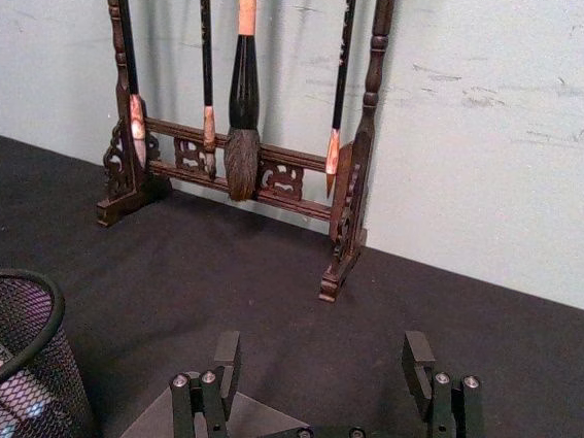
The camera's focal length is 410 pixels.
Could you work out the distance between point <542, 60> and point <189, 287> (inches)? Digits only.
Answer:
12.9
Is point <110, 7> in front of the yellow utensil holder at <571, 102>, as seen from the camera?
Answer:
not found
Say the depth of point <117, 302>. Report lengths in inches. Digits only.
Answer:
13.0
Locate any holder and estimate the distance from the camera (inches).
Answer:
<23, 402>, 6.5 in
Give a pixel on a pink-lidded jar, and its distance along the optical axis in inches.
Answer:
no pink-lidded jar visible
